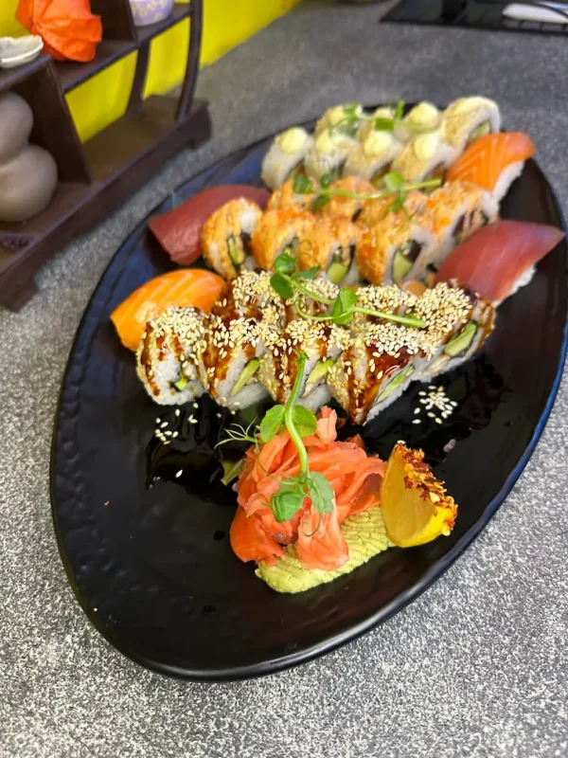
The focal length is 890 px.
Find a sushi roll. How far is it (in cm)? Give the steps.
Position in the image: (240, 339)
Edge pixels: (223, 405), (257, 273)
Apparent span = √((257 - 223)² + (405 - 273)²) = 136 px
Real span ≈ 5.3 cm
Distance = focal length × real span / apparent span = 890 × 5.3 / 136 = 34.7 cm
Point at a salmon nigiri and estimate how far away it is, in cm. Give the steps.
Position in the image: (163, 299)
Edge pixels: (115, 325), (216, 274)
Apparent span = √((216 - 115)² + (325 - 274)²) = 113 px
Real span ≈ 4.8 cm
Distance = focal length × real span / apparent span = 890 × 4.8 / 113 = 37.8 cm
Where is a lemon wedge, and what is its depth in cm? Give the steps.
Position in the image: (414, 500)
Edge pixels: (399, 442), (426, 541)
Apparent span = √((426 - 399)² + (541 - 442)²) = 103 px
Real span ≈ 3.4 cm
Distance = focal length × real span / apparent span = 890 × 3.4 / 103 = 29.4 cm
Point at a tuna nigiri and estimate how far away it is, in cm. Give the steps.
Position in the image: (195, 218)
Edge pixels: (160, 243), (258, 187)
Apparent span = √((258 - 160)² + (243 - 187)²) = 113 px
Real span ≈ 5.2 cm
Distance = focal length × real span / apparent span = 890 × 5.2 / 113 = 41.0 cm
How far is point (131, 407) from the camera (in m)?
0.36
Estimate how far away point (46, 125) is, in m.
0.41
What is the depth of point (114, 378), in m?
0.36
